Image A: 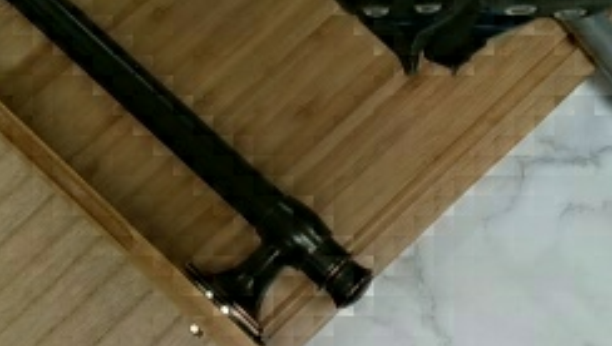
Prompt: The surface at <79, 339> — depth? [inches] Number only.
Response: 16.6

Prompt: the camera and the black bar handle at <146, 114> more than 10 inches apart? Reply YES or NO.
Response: YES.

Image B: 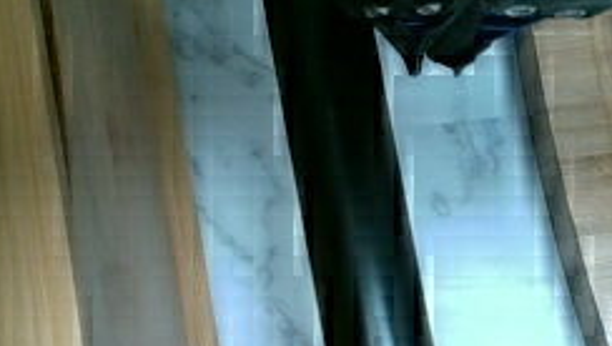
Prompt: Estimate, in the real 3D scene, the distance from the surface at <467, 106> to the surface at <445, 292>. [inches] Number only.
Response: 2.5

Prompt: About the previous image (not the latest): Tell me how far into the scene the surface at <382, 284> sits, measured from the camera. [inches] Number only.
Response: 17.4

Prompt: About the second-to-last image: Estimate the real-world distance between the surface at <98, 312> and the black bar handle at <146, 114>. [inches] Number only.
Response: 4.7

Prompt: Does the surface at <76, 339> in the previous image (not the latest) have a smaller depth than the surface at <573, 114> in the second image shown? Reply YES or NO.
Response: NO.

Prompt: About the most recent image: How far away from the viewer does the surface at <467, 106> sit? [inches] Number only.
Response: 10.6

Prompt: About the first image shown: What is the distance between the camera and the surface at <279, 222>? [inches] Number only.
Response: 14.4

